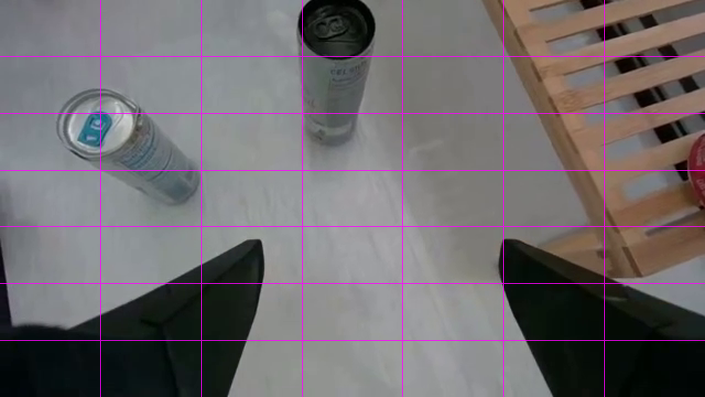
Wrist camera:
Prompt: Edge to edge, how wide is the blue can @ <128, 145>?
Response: 2.1 in

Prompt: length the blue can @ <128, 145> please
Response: 5.3 in

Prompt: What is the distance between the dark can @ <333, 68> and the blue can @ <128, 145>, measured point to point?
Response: 6.0 in

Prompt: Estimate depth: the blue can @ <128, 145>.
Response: 9.7 in

